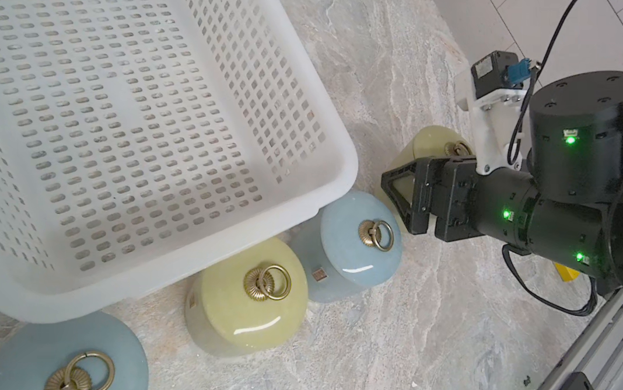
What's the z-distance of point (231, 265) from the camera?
27 cm.

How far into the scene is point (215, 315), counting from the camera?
26 cm.

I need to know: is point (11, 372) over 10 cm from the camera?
Yes.

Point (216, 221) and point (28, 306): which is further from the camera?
Point (216, 221).

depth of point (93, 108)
35 cm.

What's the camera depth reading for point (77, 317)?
22 cm.

